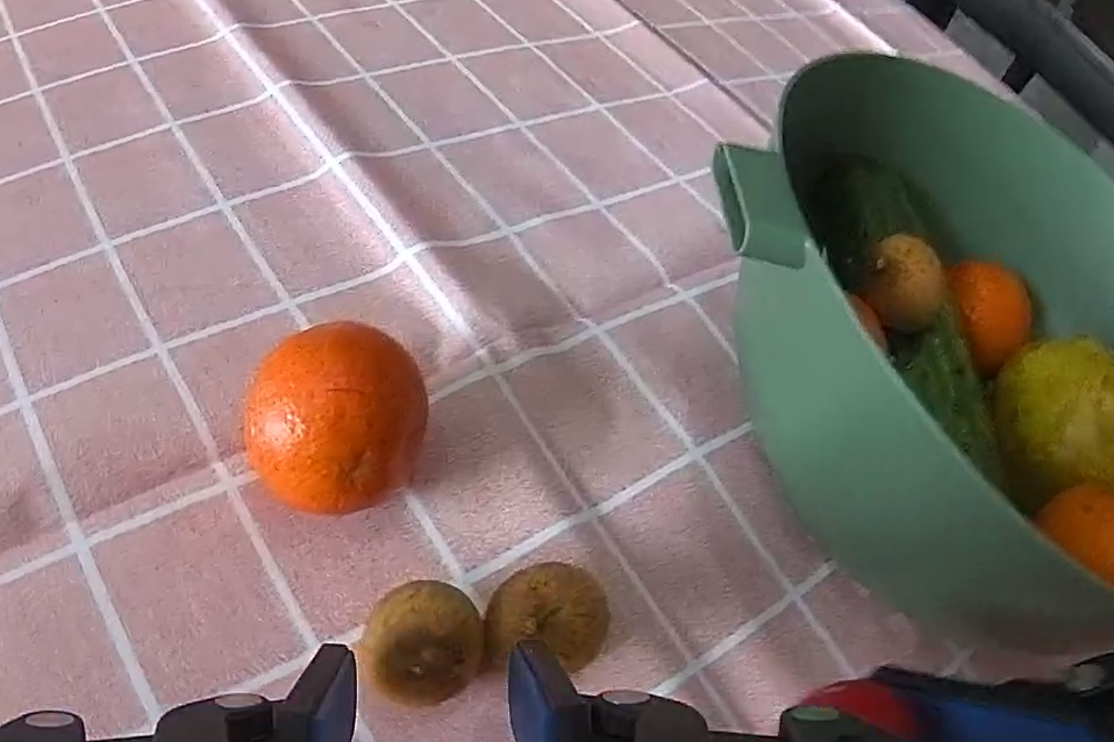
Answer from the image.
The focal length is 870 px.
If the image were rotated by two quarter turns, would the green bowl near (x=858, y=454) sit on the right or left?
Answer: left
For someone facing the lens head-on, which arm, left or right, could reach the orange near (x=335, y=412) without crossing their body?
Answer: right
